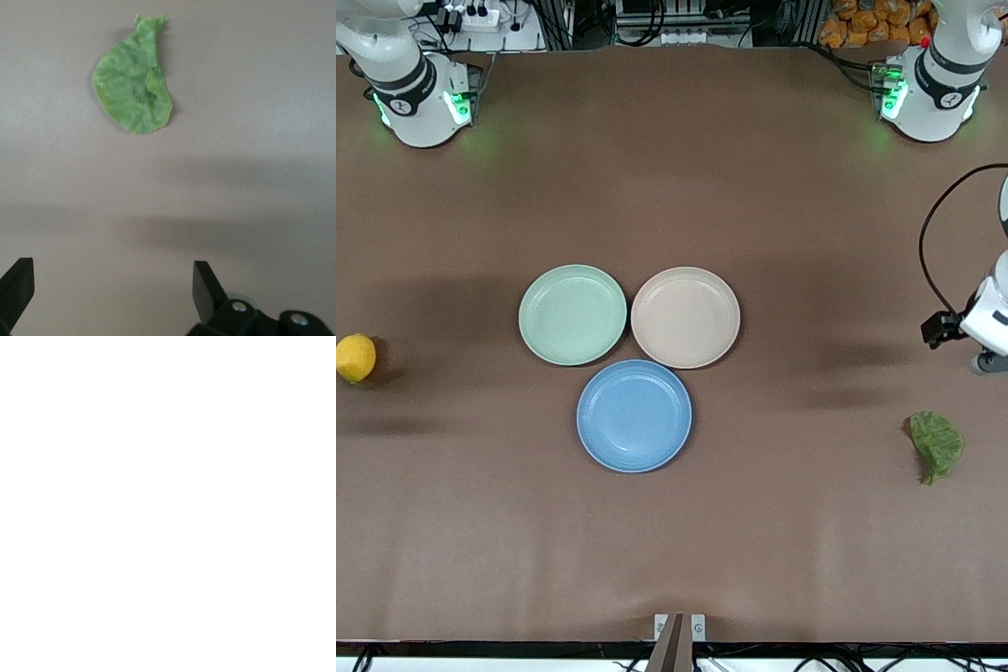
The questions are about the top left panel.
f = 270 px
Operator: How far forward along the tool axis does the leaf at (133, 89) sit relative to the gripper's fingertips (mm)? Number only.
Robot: 146
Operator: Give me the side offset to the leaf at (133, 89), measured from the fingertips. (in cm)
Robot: right by 1.3
